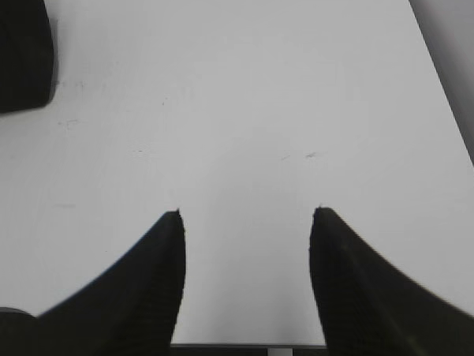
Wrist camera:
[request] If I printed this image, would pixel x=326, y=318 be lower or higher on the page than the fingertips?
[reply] Lower
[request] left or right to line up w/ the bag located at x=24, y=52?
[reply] Left
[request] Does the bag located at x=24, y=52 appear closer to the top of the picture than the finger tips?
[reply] Yes
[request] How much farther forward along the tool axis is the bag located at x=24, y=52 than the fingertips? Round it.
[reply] 0.29 m
